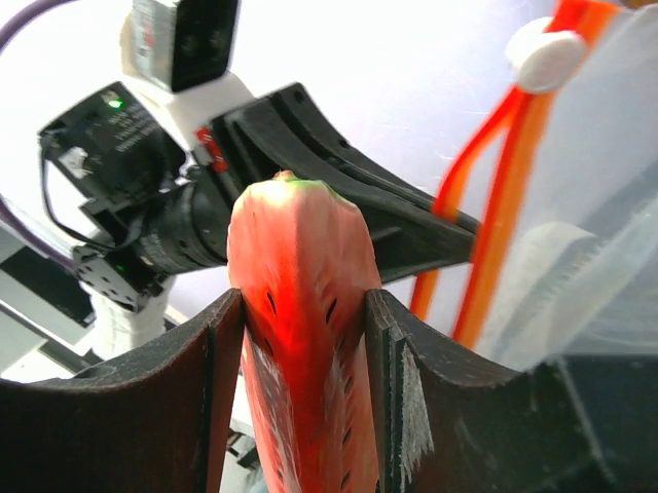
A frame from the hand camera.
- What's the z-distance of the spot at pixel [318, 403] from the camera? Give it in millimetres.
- Around 115 mm
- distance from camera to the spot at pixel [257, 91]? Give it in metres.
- Around 0.593 m
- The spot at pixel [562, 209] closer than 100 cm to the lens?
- Yep
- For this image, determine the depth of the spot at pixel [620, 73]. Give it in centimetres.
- Around 54.1 cm
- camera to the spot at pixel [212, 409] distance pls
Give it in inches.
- Around 3.6 in
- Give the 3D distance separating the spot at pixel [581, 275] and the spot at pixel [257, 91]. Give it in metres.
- Around 0.513 m
